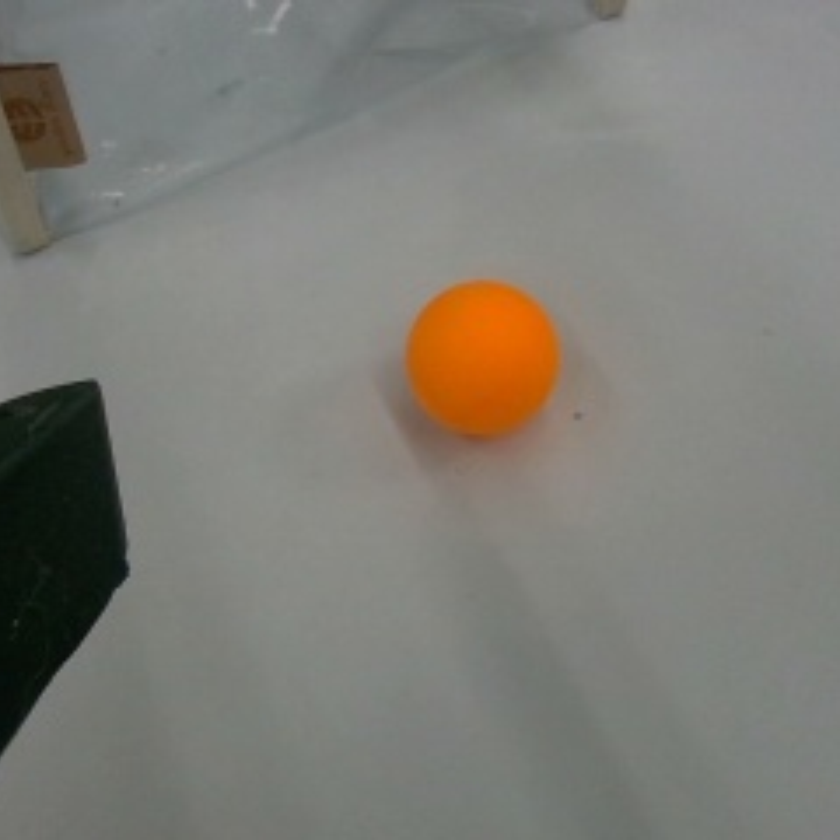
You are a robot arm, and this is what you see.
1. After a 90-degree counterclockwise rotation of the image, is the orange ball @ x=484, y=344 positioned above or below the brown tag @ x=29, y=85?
above
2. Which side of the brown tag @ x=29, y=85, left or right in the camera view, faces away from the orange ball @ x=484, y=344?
left
